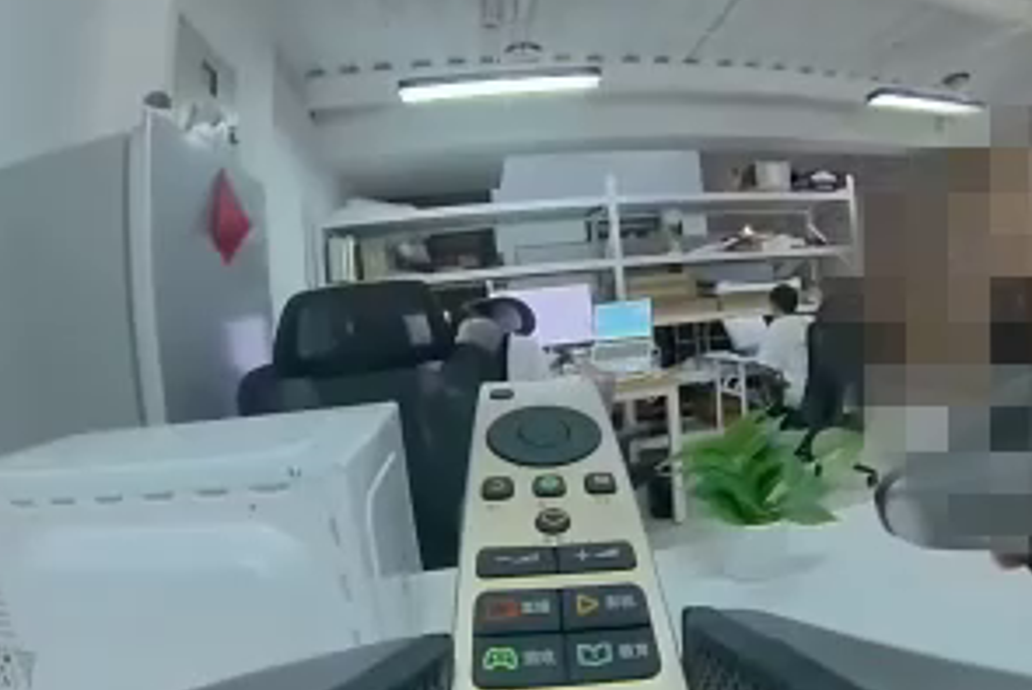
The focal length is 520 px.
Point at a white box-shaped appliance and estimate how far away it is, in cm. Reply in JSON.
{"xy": [131, 565], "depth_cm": 30.6}
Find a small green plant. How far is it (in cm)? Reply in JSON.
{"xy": [746, 474], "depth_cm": 62.1}
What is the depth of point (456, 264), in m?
3.900
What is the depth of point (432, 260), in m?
3.883
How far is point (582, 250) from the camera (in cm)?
392.6
